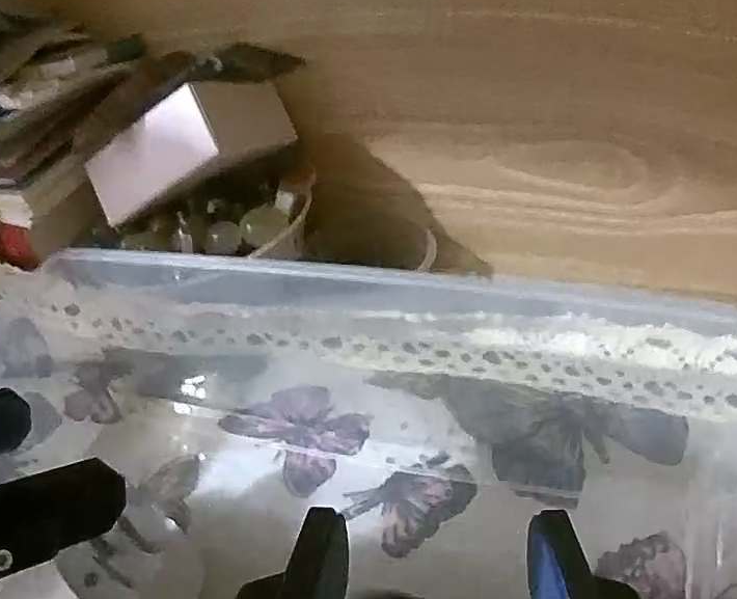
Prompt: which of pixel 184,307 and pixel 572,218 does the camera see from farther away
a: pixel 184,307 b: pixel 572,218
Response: b

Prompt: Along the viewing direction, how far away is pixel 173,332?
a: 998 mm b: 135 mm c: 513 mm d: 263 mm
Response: d

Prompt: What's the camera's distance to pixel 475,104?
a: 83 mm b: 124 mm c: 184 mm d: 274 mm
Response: d

